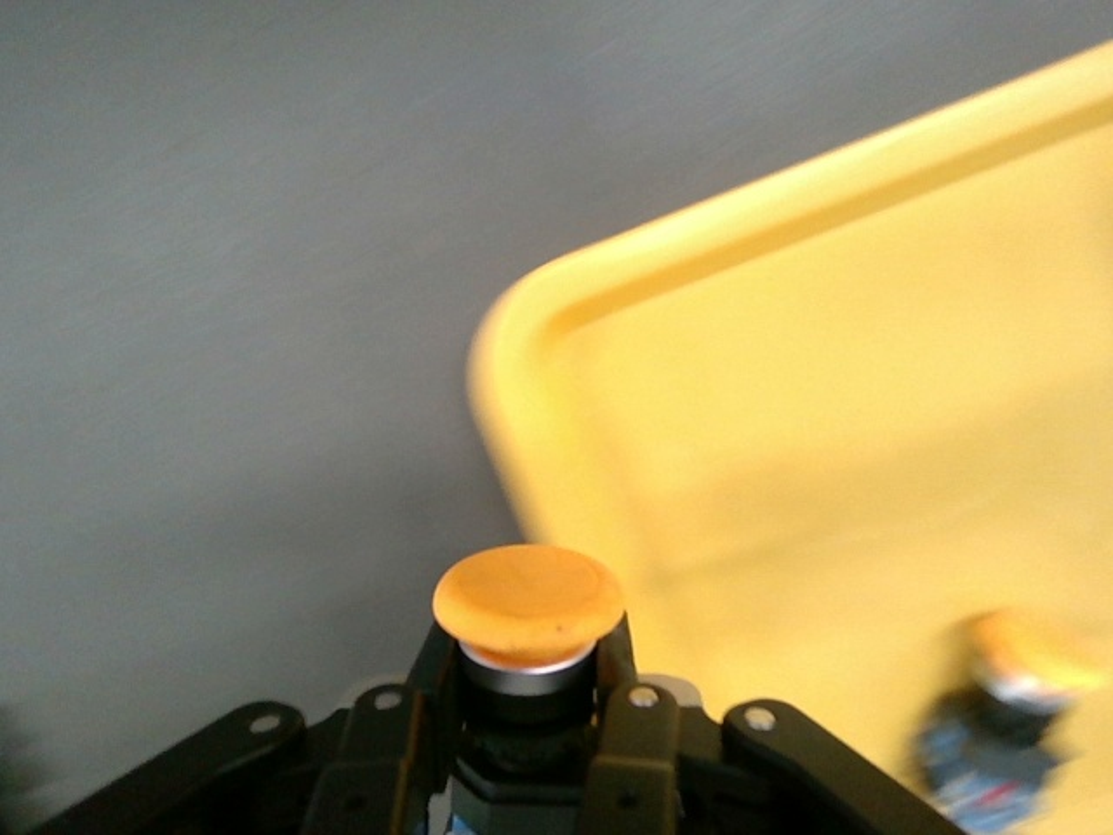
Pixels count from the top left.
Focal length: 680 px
For the yellow button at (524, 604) to get to the yellow tray at (813, 400), it must be dragged across the image to the right.
Against the yellow tray at (813, 400), in depth from the camera, the yellow button is closer.
The answer for where the yellow tray at (813, 400) is vertically in the image relative to the yellow button is up.
